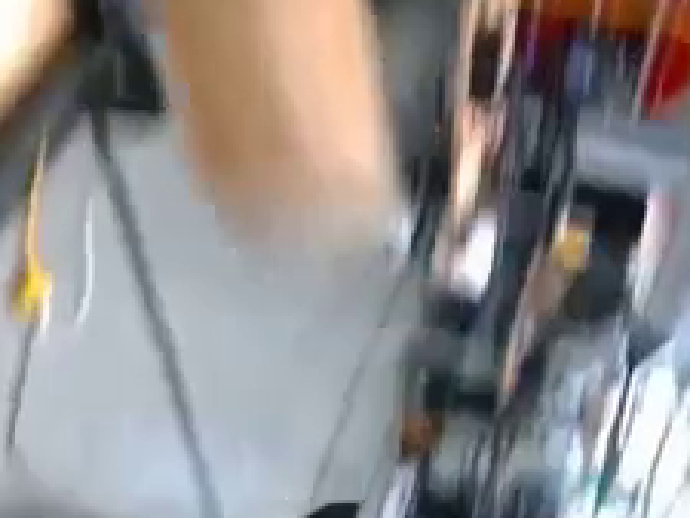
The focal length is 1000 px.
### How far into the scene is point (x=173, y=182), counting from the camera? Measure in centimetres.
298.2

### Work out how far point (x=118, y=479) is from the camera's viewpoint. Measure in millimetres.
3026

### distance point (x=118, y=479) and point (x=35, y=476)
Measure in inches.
20.0

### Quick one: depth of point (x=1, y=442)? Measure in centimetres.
237.0

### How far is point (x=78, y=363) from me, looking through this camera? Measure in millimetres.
2642

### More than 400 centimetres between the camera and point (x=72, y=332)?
Nope.

